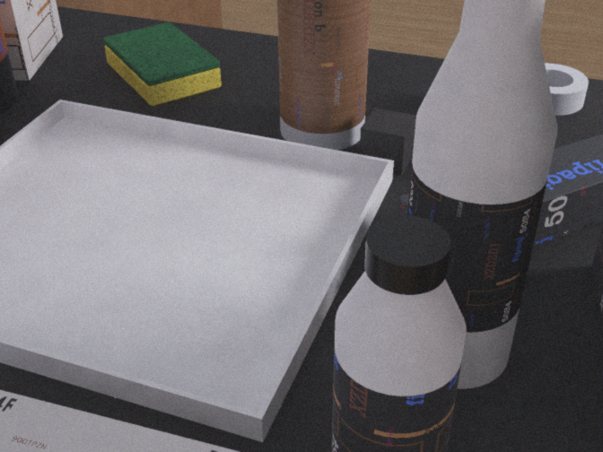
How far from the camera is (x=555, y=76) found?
2.149 feet

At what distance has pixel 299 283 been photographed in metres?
0.464

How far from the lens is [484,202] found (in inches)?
13.15

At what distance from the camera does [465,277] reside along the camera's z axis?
1.180 feet

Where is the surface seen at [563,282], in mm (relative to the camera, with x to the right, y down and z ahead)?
(155, 33, 469)

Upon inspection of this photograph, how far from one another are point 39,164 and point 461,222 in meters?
0.348

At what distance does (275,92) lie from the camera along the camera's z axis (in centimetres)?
66.4

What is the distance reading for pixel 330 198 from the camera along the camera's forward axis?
21.03 inches

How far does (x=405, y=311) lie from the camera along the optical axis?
0.283 m

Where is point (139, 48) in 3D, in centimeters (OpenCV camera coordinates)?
(-13.9, -15.2, 67.7)

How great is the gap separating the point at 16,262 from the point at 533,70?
325 millimetres

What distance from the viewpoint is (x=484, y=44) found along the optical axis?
12.17 inches

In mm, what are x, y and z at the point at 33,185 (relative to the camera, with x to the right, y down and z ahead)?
(-187, -28, 550)

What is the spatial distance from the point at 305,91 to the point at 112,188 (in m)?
0.152

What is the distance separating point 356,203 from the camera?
0.530 meters
